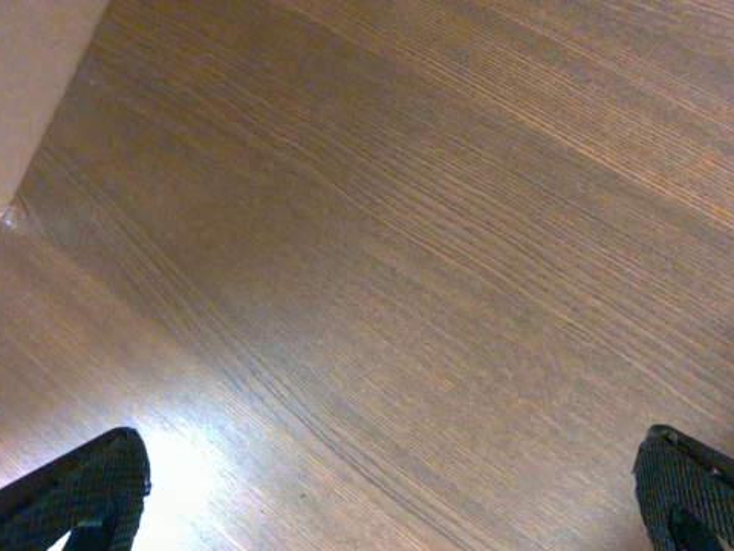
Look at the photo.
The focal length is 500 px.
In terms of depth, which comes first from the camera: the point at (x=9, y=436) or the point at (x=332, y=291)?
The point at (x=332, y=291)

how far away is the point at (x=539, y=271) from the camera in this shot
Approx. 32.6 centimetres

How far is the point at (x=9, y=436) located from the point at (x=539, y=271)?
Approx. 49.1 centimetres

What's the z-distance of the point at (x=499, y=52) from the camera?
Approx. 34.4 centimetres

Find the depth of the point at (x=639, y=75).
Approx. 31.2 centimetres

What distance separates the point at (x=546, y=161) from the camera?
Approx. 32.9 centimetres

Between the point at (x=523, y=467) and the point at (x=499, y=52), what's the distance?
Approx. 28.5 centimetres

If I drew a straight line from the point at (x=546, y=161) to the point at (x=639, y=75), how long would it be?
Approx. 8.0 centimetres

